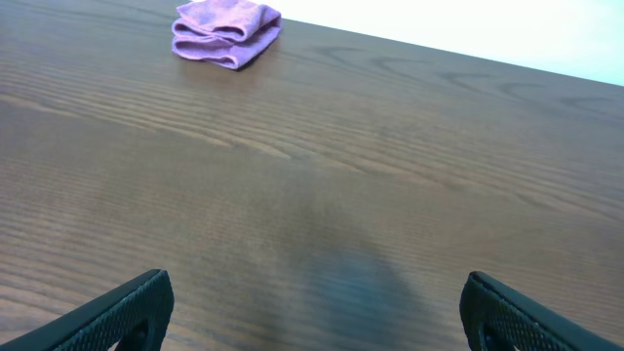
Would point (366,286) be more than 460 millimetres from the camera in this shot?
no
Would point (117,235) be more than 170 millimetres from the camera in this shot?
yes
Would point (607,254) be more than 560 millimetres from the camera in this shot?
no
